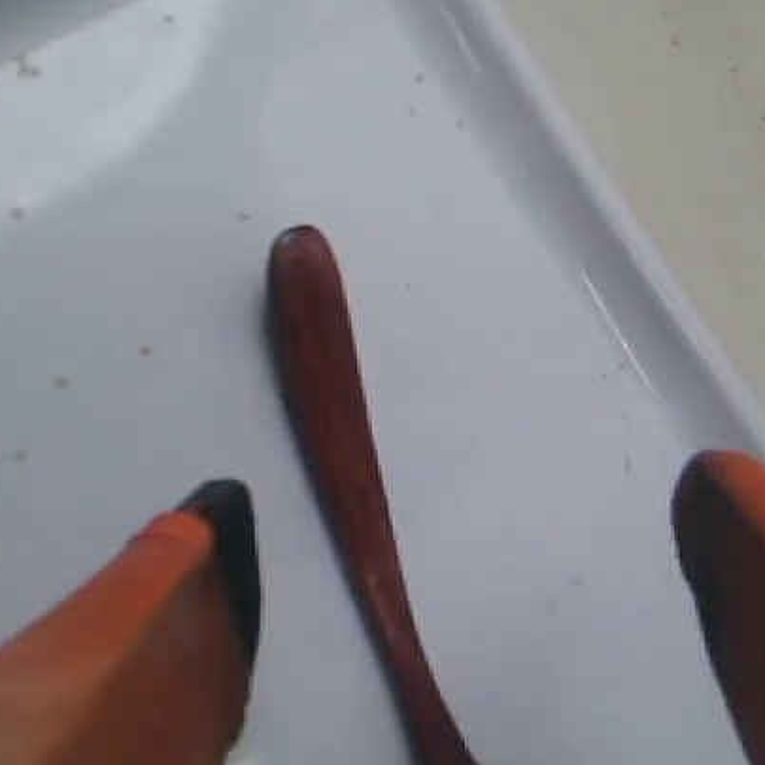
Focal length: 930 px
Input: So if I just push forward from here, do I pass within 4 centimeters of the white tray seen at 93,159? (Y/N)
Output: N
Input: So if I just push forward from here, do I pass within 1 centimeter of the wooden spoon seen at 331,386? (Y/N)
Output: N
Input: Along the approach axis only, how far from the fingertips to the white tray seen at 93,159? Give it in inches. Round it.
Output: 3 inches
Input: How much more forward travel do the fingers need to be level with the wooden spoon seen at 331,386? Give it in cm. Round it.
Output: 6 centimeters
